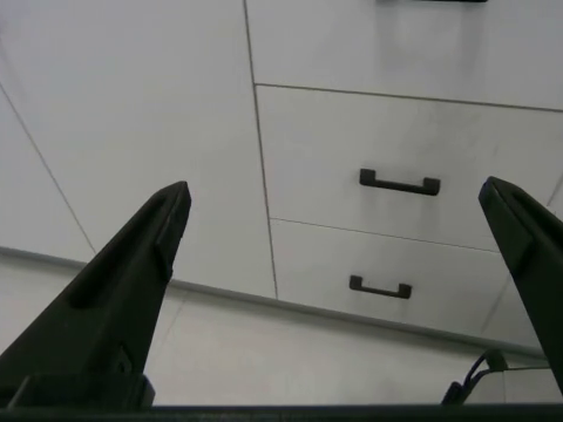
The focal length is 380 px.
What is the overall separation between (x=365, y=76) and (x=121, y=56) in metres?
0.30

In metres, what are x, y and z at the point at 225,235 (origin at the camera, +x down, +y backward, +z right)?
(0.040, -0.638, -0.089)

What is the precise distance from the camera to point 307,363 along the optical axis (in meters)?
0.73

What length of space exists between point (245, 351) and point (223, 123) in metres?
0.46

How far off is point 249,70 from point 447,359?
0.62 meters

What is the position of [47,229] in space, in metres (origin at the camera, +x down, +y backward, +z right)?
(0.037, -0.799, -0.461)

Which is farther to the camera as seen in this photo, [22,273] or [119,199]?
[22,273]

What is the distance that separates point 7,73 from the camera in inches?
22.26

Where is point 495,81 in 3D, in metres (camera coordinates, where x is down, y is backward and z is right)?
(-0.129, -0.369, 0.213)

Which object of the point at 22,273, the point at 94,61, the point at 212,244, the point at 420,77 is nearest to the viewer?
the point at 420,77

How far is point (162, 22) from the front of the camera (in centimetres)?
44.4

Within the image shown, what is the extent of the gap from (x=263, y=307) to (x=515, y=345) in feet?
1.56

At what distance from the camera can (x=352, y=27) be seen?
382 millimetres

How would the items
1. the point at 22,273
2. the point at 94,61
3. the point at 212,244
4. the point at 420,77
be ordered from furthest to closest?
the point at 22,273 → the point at 212,244 → the point at 94,61 → the point at 420,77

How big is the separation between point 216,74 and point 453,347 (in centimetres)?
64.6

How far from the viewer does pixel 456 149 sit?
0.42 metres

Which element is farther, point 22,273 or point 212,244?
point 22,273

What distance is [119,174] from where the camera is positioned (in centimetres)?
62.5

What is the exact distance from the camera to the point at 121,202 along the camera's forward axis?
0.67 meters

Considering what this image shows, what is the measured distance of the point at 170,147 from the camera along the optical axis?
557 millimetres

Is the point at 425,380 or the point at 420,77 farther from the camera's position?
the point at 425,380

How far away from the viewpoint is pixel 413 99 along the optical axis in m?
0.41

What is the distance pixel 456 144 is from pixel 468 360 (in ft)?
1.60
